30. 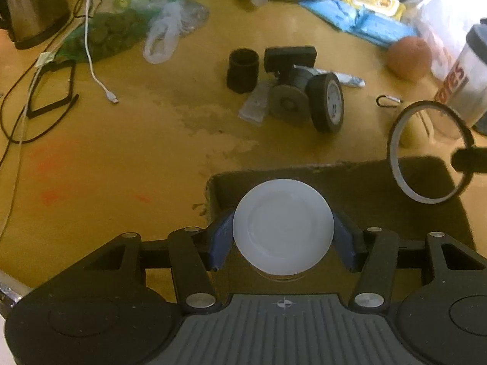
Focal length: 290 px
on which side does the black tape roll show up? right
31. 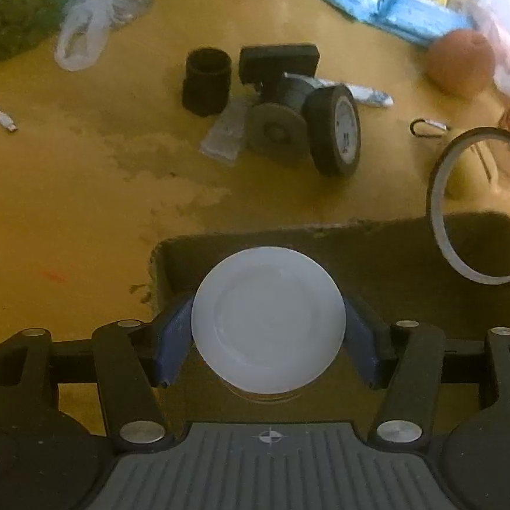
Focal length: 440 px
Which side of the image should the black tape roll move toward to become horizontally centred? left
